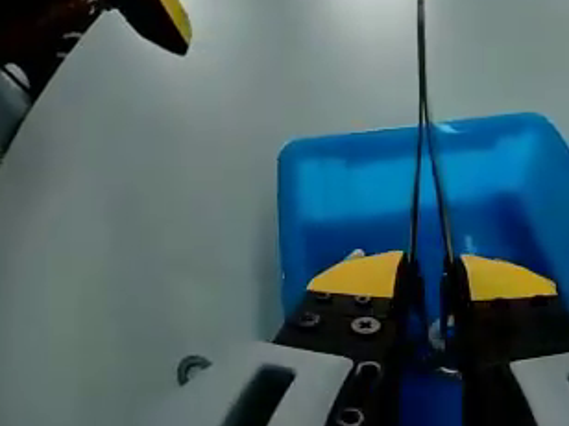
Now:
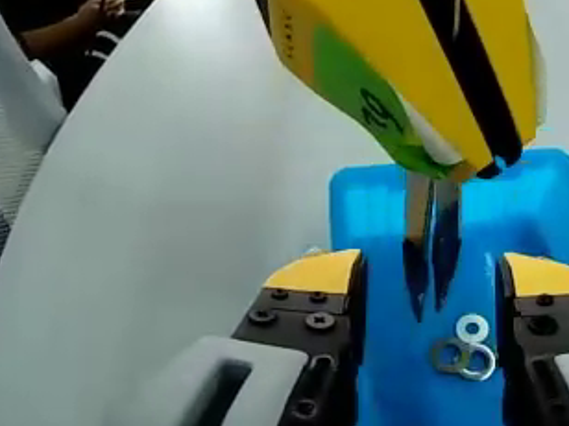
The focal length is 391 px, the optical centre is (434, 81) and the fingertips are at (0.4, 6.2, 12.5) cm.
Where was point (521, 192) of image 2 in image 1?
[500, 162]
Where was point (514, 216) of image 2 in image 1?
[492, 190]
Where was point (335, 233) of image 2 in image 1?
[284, 209]
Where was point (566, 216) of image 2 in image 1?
[549, 186]
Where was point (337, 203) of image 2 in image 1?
[288, 178]
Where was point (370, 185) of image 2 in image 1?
[324, 157]
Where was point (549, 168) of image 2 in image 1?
[528, 134]
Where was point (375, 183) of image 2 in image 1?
[330, 155]
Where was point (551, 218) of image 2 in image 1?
[533, 190]
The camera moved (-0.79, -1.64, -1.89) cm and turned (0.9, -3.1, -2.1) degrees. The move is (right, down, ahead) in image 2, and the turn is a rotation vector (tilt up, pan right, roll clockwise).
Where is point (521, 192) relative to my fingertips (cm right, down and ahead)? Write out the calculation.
Same point in image 1: (500, 162)
Lens distortion: too large to triangulate
Depth ≈ 20.4 cm
Right of the camera ≈ 4.8 cm
Down from the camera ≈ 6.1 cm
From the fingertips = (right, down, depth) - fingertips = (4.8, 6.1, 20.4) - (0.4, 6.2, 12.5) = (4.4, -0.1, 7.9) cm
Is that point where the fingertips would close? no
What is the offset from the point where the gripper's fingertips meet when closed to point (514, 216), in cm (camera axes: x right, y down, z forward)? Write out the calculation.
Same point in image 1: (492, 190)
Lens distortion: too large to triangulate
Depth ≈ 21.1 cm
Right of the camera ≈ 4.6 cm
Down from the camera ≈ 7.8 cm
From the fingertips = (right, down, depth) - fingertips = (4.6, 7.8, 21.1) - (0.4, 6.2, 12.5) = (4.2, 1.6, 8.6) cm
Is that point where the fingertips would close? no
